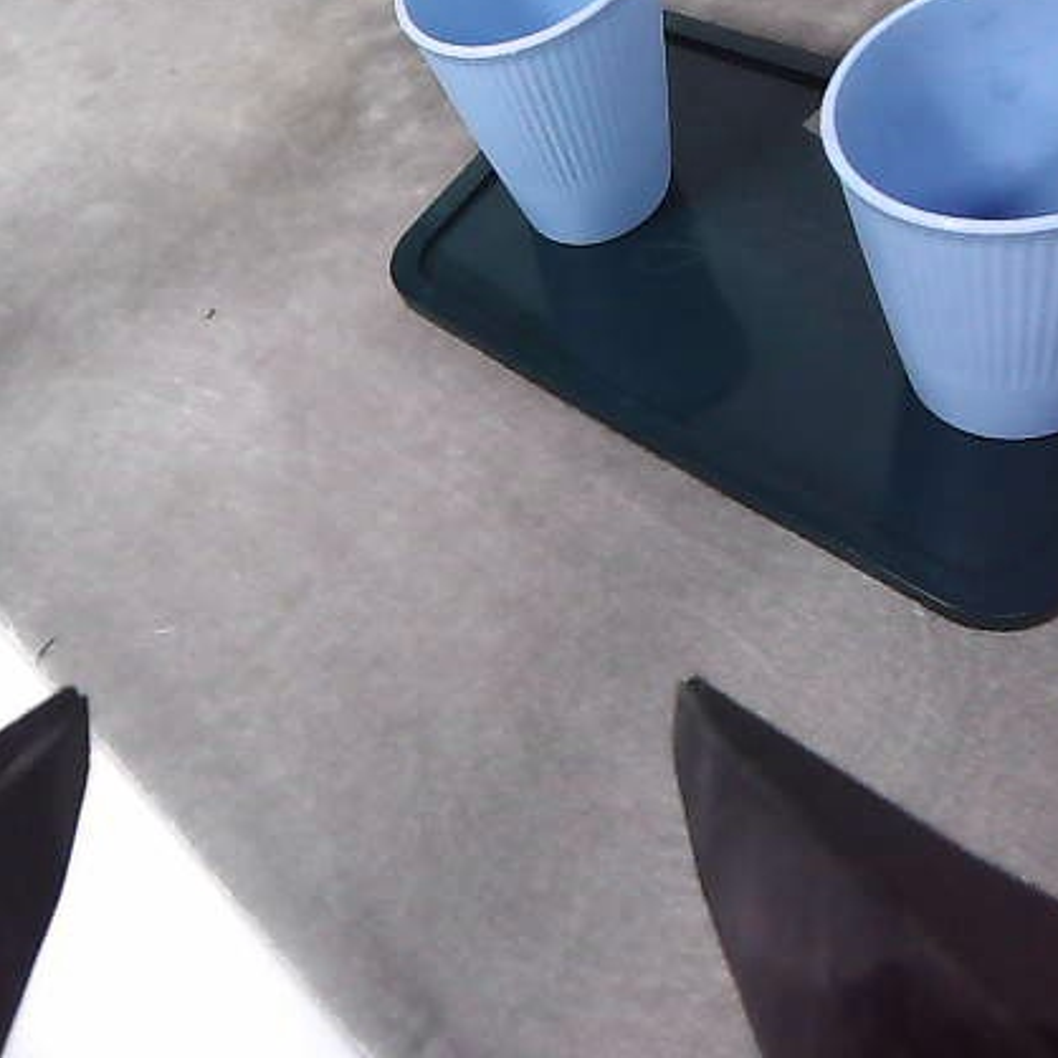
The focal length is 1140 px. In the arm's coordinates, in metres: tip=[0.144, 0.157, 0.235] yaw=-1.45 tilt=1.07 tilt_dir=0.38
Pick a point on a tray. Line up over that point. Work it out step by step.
Tray: at (737, 375)
Spot straight below the gripper: (748, 1052)
Error right in the image ≈ 0.037 m
Error up in the image ≈ 0.195 m
Image right, in the arm's axes = (cos(yaw), sin(yaw)) = (cos(-1.45), sin(-1.45)) = (0.121, -0.993)
Image up, in the arm's axes = (-sin(yaw), cos(yaw)) = (0.993, 0.121)
Move = error right * image right + error up * image up = 0.037 * (0.121, -0.993) + 0.195 * (0.993, 0.121) = (0.198, -0.013) m
Target = tip + move = (0.144, 0.157) + (0.198, -0.013) = (0.342, 0.144) m
Length of the move = sqrt(0.198^2 + (-0.013)^2) = 0.198 m
Lined up to begin with (within 0.02 m)? 0.198 >= 0.02, so no
